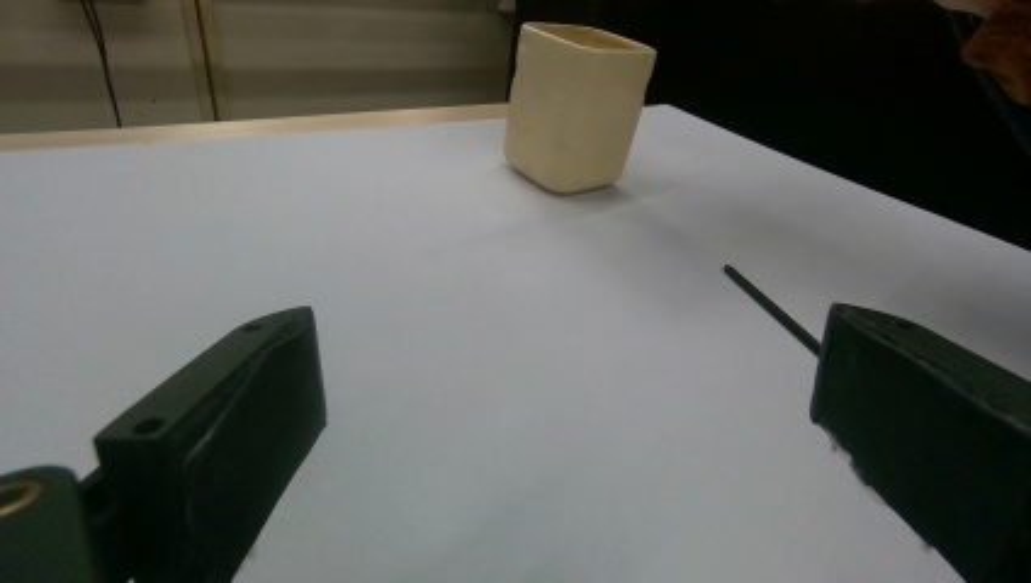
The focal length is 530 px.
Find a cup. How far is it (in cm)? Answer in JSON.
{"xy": [584, 66], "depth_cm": 35.3}
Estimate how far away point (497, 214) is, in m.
0.37
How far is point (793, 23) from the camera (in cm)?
90.3
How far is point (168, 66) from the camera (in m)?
1.23
